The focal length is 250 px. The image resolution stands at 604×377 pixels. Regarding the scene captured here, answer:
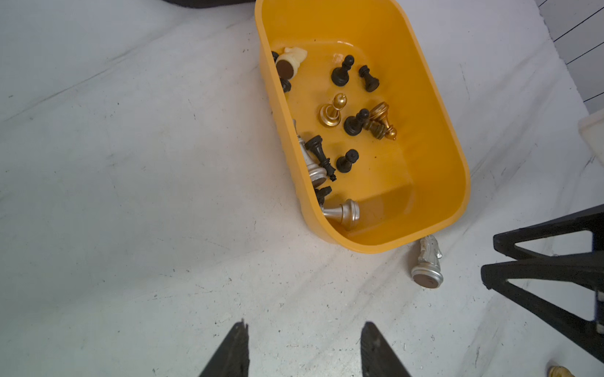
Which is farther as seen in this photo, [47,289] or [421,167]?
[421,167]

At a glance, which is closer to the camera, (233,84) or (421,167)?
(233,84)

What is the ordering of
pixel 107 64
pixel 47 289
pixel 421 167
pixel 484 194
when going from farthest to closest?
pixel 484 194
pixel 421 167
pixel 107 64
pixel 47 289

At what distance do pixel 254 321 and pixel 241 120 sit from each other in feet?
0.57

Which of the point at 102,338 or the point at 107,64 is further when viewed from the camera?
the point at 107,64

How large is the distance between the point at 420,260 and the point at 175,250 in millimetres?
240

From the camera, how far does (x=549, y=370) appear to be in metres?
0.29

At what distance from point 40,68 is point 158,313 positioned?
213 millimetres

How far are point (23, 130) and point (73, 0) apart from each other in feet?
0.41

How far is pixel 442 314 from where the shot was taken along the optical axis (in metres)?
0.26

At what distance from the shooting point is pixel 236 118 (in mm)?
244

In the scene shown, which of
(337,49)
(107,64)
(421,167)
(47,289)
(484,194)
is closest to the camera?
(47,289)

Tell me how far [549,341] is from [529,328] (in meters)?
0.03

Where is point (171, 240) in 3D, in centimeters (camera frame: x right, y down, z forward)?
(-10.8, 4.1, 20.1)

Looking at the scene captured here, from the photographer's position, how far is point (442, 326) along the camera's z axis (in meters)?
0.26

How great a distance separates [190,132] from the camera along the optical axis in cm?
22.7

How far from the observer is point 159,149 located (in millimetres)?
215

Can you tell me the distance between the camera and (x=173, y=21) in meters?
0.25

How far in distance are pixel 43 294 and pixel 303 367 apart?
7.97 inches

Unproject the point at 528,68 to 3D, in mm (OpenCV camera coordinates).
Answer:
(380, -190, 427)

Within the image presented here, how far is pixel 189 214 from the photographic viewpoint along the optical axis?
0.21 meters

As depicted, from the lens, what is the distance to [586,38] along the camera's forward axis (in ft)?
1.58

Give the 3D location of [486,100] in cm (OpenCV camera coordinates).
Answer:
(27.0, -12.0, 37.1)
